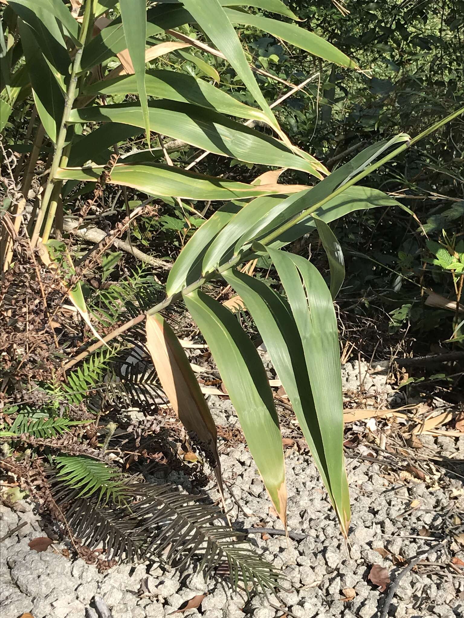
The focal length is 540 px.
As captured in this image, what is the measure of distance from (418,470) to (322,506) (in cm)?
38

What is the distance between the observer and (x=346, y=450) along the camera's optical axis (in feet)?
5.36

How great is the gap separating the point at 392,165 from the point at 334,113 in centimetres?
48

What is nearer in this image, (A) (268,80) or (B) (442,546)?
(B) (442,546)

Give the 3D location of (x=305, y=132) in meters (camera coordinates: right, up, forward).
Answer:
(0.32, 0.78, 2.39)

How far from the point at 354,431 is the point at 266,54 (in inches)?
65.1

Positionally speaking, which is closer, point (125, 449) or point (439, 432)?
point (125, 449)

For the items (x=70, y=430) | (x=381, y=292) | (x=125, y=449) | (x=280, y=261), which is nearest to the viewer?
(x=280, y=261)

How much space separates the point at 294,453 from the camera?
1586mm

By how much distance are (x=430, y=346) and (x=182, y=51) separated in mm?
1350

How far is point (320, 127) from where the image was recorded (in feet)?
7.95

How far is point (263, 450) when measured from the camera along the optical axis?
869mm

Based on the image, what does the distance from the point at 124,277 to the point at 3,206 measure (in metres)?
0.85

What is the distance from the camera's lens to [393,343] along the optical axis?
6.68ft

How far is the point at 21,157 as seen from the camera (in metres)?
1.39

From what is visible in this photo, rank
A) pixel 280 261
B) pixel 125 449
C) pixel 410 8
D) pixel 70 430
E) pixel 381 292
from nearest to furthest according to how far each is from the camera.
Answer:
1. pixel 280 261
2. pixel 70 430
3. pixel 125 449
4. pixel 381 292
5. pixel 410 8

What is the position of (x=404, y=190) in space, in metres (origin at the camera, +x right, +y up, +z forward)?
(0.74, 0.51, 2.31)

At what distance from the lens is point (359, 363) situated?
1887 millimetres

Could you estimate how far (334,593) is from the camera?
1129 mm

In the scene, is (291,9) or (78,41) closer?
(78,41)

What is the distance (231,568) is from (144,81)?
832 mm

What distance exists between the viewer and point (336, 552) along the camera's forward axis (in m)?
1.22

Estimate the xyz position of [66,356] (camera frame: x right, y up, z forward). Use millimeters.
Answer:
(-363, -104, 1187)
